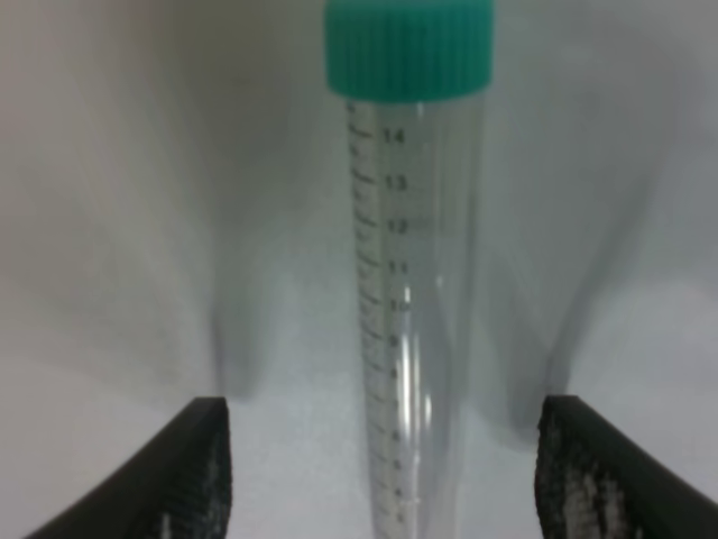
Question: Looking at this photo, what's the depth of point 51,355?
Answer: 5.0 in

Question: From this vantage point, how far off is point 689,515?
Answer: 3.2 in

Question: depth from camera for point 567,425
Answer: 4.1 in

